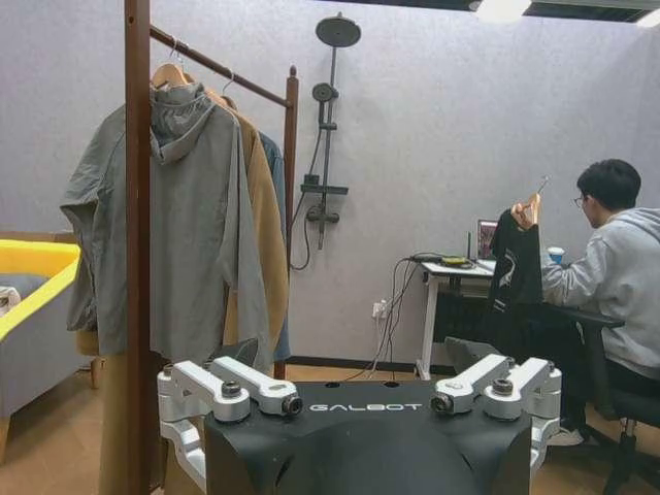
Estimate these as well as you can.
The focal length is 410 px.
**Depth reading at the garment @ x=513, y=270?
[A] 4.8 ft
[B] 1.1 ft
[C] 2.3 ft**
[A]

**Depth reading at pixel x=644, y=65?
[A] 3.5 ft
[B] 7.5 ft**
[B]

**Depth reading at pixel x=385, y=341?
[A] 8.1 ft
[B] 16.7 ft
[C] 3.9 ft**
[A]

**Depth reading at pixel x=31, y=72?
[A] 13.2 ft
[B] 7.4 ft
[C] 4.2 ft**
[B]

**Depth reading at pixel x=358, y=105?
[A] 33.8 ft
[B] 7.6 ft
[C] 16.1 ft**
[B]

